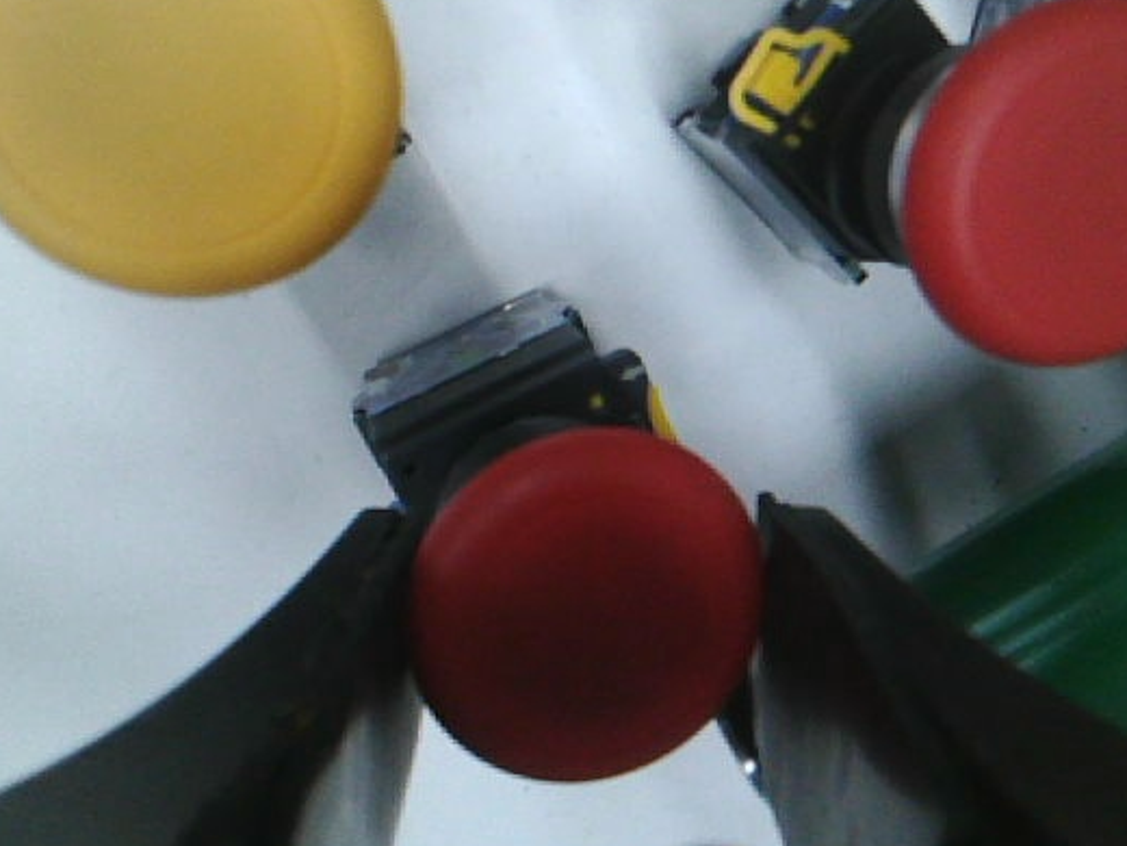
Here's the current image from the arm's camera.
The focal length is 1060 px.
To grasp the red button located at <586, 621>, the gripper must open about 1.4 inches.
The distance separating the red button located at <586, 621> and the yellow button located at <165, 70> is roughly 2.5 inches.
In camera coordinates, the yellow button located at <165, 70> has a depth of 3.5 inches.
